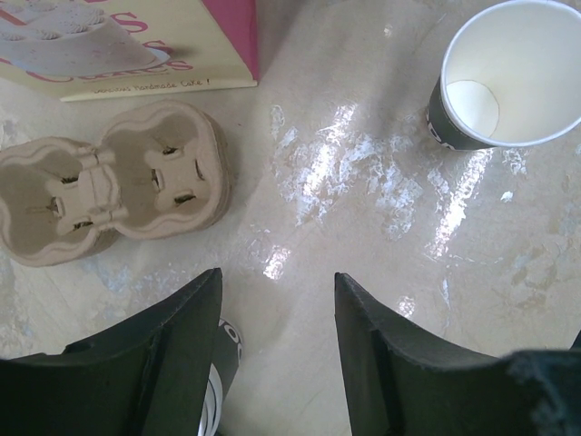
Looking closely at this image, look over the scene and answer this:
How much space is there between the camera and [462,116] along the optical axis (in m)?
0.313

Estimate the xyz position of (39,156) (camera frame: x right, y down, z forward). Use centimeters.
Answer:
(-21.9, -5.5, 29.8)

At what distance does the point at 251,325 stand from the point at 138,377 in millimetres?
293

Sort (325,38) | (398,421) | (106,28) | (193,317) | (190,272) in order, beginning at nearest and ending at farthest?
1. (398,421)
2. (193,317)
3. (106,28)
4. (325,38)
5. (190,272)

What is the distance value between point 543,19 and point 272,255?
268 millimetres

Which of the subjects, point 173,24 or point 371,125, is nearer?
point 173,24

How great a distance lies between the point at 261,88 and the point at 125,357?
31.2cm

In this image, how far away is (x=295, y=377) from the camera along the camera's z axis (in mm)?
348

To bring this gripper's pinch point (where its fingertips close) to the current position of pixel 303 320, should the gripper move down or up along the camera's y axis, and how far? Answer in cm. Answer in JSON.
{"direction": "down", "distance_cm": 7.2}

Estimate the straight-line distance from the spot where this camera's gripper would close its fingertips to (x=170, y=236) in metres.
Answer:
0.170

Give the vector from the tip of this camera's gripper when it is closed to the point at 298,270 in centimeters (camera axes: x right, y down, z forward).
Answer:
(1.0, 2.3, 19.4)

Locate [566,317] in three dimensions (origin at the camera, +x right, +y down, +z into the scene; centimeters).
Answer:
(24.1, 8.6, 31.2)

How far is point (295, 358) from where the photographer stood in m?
0.347

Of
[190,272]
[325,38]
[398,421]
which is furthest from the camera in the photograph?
[190,272]

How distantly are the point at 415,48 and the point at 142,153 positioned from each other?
264mm

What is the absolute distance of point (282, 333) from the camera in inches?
13.69

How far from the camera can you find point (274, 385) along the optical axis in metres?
0.352

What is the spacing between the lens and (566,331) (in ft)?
1.026

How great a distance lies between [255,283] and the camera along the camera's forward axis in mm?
349

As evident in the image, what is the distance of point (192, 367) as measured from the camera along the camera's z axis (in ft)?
0.342

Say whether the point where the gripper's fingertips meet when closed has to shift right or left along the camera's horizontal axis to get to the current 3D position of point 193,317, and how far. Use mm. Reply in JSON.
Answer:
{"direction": "left", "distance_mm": 22}

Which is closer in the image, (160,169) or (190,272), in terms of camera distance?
(160,169)

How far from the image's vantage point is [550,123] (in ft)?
0.735

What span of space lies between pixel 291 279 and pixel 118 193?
0.561ft

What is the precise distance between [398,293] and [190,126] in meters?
0.237

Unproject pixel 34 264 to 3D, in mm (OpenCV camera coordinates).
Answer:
(-227, 38, 304)
